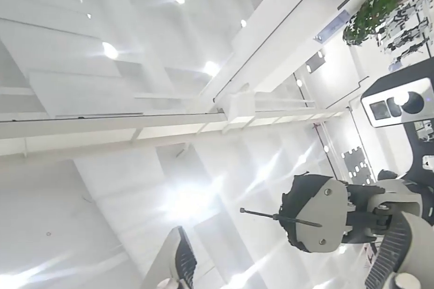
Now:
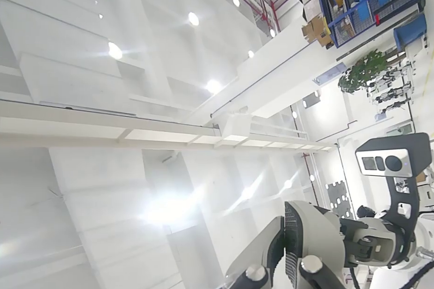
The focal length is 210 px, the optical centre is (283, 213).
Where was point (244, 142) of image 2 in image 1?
[251, 123]
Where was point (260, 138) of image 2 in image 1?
[266, 115]
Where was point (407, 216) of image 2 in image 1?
out of view
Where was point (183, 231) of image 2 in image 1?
[207, 221]
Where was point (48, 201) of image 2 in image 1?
[85, 209]
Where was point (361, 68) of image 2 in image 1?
[367, 12]
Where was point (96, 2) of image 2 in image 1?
[82, 1]
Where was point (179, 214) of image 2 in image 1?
[201, 205]
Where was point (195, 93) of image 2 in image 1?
[195, 79]
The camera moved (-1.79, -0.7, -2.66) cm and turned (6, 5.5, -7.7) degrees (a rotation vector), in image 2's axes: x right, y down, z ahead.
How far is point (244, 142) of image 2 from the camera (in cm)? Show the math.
Same point in image 1: (251, 123)
Lens distortion: small
Corrected for the turn = (251, 123) rotated by (-6, -5.5, 7.7) degrees = (242, 142)
Parallax in x = 242 - 244 = -2 px, too small to triangulate
Depth by eye: about 589.5 cm
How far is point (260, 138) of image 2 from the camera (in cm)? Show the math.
Same point in image 1: (266, 115)
Lens distortion: small
Corrected for the turn = (266, 115) rotated by (-6, -5.5, 7.7) degrees = (258, 137)
Parallax in x = 258 - 260 = -2 px, too small to triangulate
Depth by eye: about 589.7 cm
